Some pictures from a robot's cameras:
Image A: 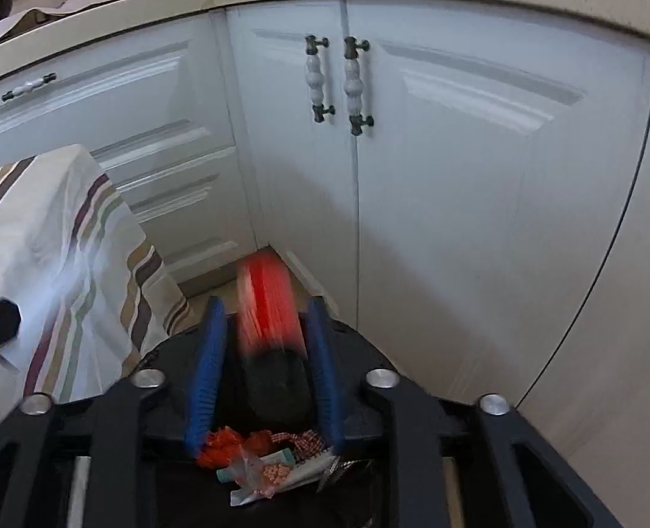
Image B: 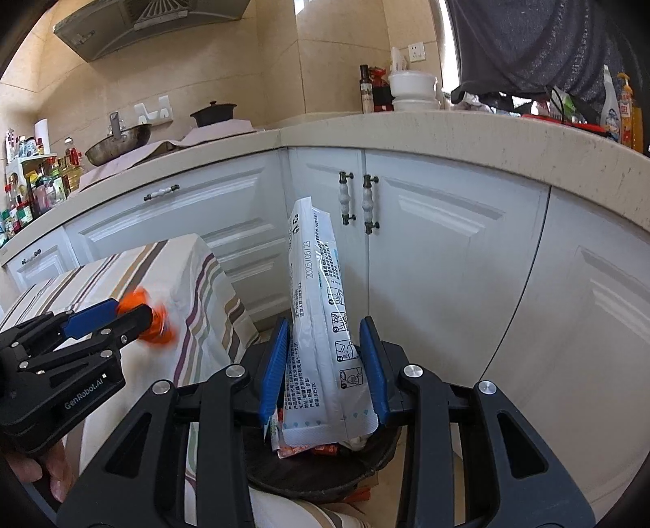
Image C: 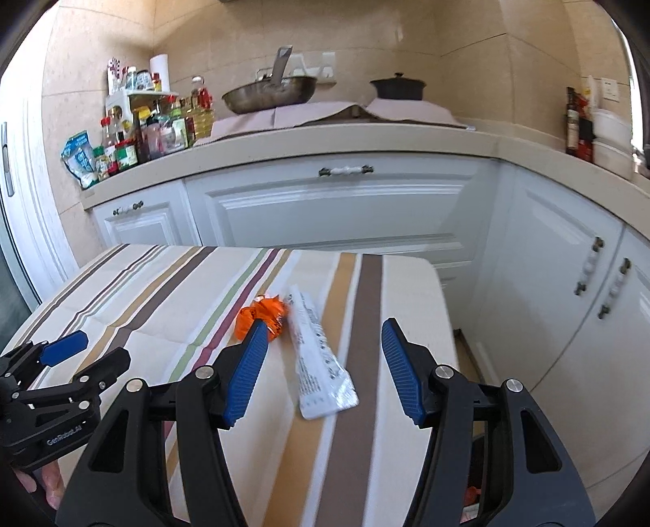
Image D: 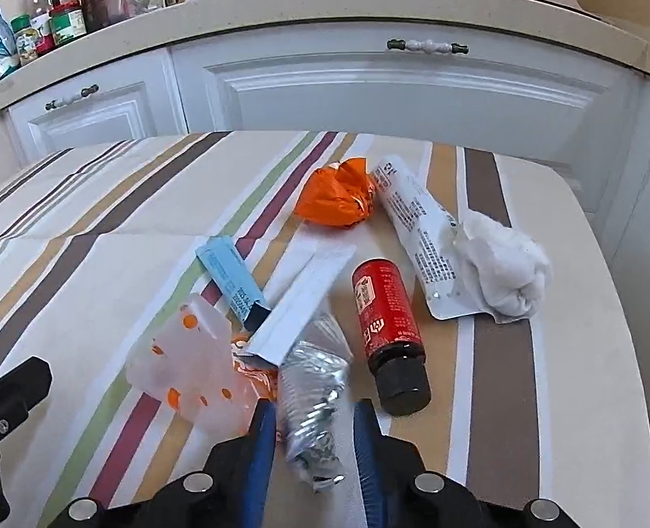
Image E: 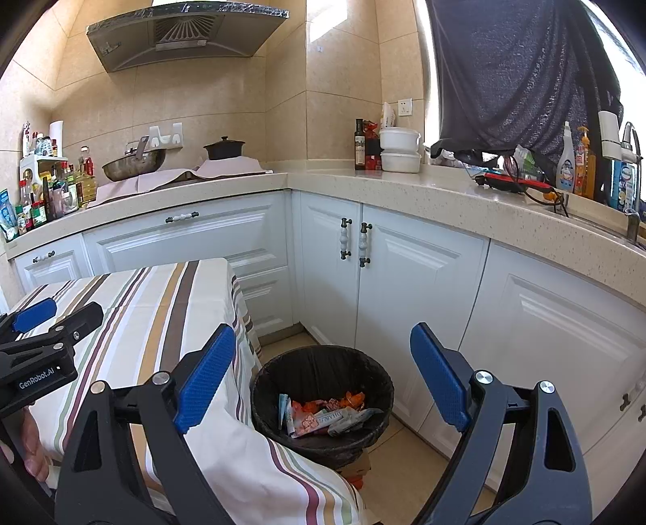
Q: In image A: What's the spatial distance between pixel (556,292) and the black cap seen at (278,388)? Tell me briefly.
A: It comes to 29.2 centimeters.
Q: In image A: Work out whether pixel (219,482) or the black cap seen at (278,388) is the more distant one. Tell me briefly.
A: Pixel (219,482) is further.
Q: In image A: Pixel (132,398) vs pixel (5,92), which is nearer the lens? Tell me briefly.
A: I'd say pixel (132,398).
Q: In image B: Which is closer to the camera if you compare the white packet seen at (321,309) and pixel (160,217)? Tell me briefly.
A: The white packet seen at (321,309) is in front.
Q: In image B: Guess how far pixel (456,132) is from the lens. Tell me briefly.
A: 23.3 centimeters from the camera.
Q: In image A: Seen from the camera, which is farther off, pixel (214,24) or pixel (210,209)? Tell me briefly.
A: pixel (210,209)
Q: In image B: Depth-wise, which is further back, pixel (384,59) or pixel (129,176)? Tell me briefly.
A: It's pixel (384,59).
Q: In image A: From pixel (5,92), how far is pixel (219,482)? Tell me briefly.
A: It comes to 72.9 centimeters.
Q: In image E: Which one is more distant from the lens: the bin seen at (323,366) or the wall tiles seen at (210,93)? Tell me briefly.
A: That would be the wall tiles.
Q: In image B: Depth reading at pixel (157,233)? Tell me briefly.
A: Depth: 64.7 centimeters.
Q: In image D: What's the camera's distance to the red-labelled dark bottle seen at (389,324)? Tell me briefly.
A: The red-labelled dark bottle seen at (389,324) sits about 14.8 centimeters away.
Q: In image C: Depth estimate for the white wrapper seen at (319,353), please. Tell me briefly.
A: Looks like 18.7 centimeters.
